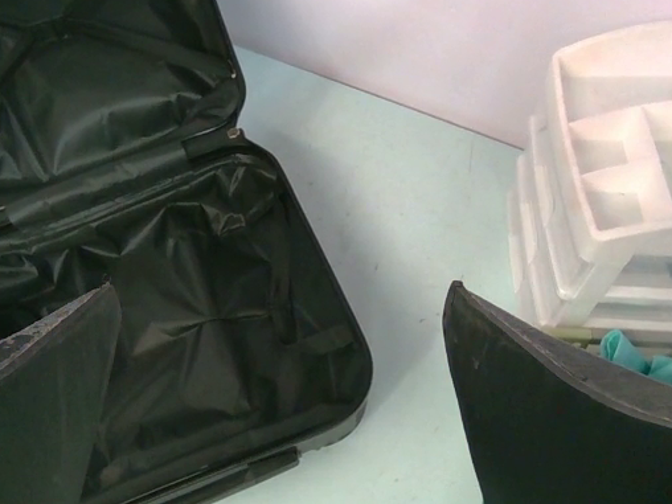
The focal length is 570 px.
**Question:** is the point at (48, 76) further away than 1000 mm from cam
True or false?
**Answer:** false

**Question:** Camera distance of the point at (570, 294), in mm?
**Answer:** 537 mm

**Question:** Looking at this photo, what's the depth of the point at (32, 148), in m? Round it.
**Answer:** 0.73 m

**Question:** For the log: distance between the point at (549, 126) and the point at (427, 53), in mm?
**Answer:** 286 mm

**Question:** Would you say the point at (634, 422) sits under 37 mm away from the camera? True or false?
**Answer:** false

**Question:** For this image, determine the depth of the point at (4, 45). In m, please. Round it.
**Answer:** 0.69 m

